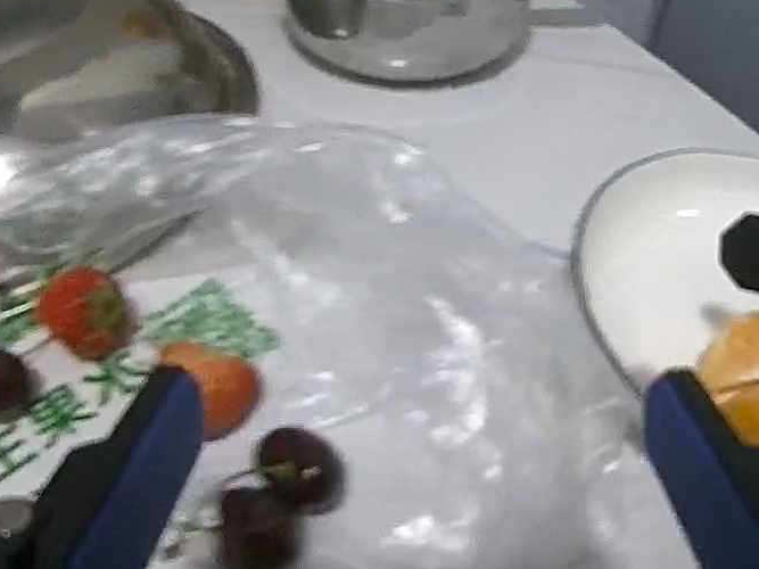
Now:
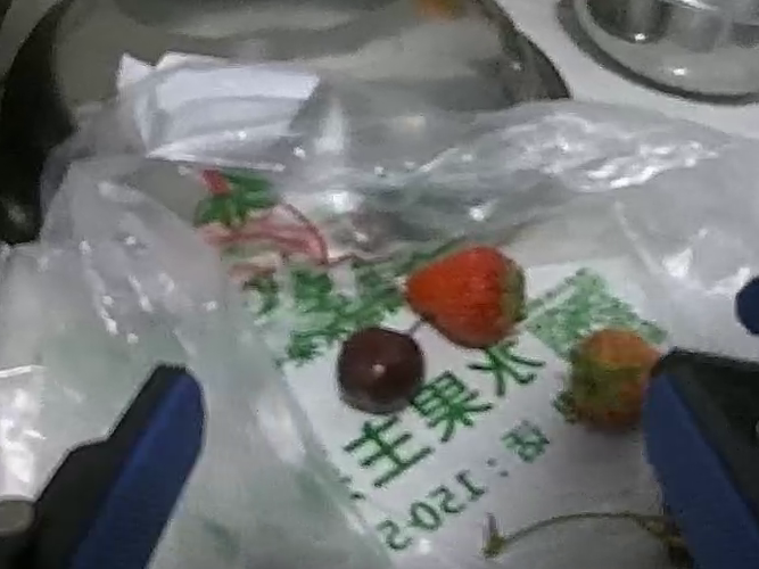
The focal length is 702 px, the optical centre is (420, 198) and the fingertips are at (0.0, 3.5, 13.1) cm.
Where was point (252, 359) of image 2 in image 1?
out of view
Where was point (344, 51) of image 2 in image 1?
[28, 90]
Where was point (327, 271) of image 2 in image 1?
out of view
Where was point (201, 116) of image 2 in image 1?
out of view
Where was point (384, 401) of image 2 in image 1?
out of view
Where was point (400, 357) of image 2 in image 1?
[0, 376]
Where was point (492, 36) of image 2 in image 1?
[174, 54]
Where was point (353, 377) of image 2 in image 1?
out of view
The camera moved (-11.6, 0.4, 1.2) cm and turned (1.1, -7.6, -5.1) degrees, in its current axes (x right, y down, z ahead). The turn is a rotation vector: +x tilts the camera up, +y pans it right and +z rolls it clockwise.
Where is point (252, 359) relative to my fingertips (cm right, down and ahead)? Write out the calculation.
Match in image 1: out of view, so can't triangulate
Depth by eye: about 15.9 cm
Right of the camera: about -4.0 cm
Down from the camera: about 3.8 cm
From the fingertips = (right, down, depth) - fingertips = (-4.0, 3.8, 15.9) - (0.0, 3.5, 13.1) = (-4.0, 0.3, 2.8) cm
If I closed now, would that point be between the fingertips? no
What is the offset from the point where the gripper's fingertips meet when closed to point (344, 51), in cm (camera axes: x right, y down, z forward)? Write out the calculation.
Match in image 1: (28, 90)
Lens distortion: too large to triangulate
Depth by eye: about 29.3 cm
Right of the camera: about -3.2 cm
Down from the camera: about -6.3 cm
From the fingertips = (right, down, depth) - fingertips = (-3.2, -6.3, 29.3) - (0.0, 3.5, 13.1) = (-3.2, -9.8, 16.2) cm
If I closed now, would that point be between the fingertips? no
